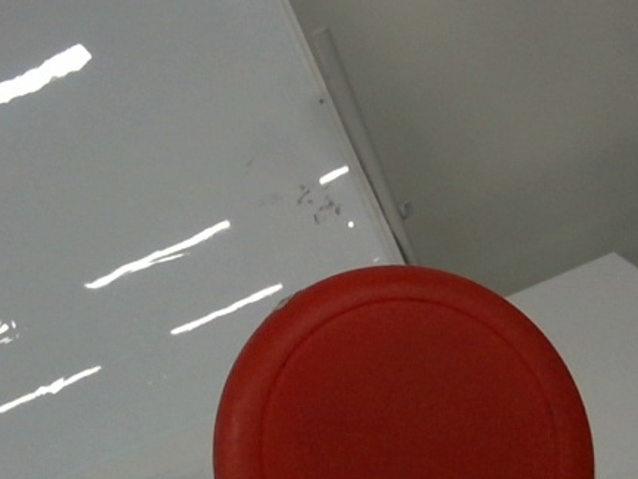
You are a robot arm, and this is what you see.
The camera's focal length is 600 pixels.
Between the point at [181, 25] and the point at [290, 335], the nearer to the camera turns out to be the point at [290, 335].
Along the camera's viewing axis, the point at [487, 350] is 2.6 in out.
The point at [537, 422] and the point at [88, 177] are 32.5 in apart.
The camera is separated from the point at [537, 422] by 2.6 in.
The point at [563, 376] lies at a distance from the point at [290, 335] of about 1.2 in.
The depth of the point at [563, 376] is 2.6 in.
The point at [487, 350] and the point at [559, 416] are 0.4 in apart.
The point at [88, 177] is at a depth of 31.9 in.
